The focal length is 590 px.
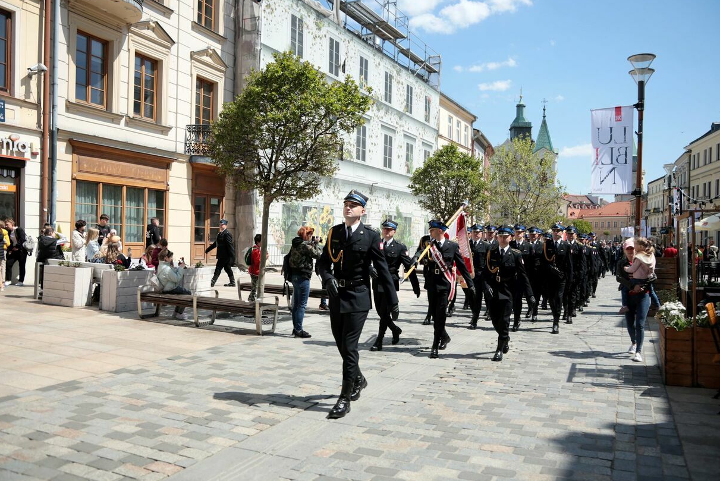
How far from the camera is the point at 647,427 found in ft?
17.0

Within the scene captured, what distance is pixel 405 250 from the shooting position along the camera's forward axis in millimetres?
10638

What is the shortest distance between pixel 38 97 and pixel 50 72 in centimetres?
82

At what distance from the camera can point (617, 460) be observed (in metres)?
4.36

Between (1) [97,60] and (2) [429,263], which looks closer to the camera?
(2) [429,263]

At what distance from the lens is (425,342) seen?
955 centimetres

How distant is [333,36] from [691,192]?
53.4 m

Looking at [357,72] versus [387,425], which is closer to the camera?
[387,425]

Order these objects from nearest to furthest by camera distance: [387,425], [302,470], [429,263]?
[302,470] → [387,425] → [429,263]

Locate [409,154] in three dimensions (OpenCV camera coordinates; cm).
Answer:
(303, -518, 3546)

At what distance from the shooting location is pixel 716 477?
4.04 m

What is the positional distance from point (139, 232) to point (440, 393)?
14.6 m

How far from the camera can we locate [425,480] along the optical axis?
397 cm

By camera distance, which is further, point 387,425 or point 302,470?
point 387,425

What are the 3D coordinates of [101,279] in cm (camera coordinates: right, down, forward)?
(-508, 76, 1152)

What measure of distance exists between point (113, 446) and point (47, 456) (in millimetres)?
447

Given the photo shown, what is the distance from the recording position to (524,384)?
671 cm

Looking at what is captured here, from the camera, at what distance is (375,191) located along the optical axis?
31.3 m

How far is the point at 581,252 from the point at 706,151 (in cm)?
5628

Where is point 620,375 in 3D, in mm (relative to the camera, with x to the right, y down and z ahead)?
(3246, 1682, 7280)

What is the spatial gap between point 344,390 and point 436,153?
21609 mm

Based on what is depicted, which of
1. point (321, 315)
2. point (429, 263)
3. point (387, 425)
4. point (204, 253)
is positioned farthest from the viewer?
point (204, 253)

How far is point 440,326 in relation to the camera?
8.35 metres
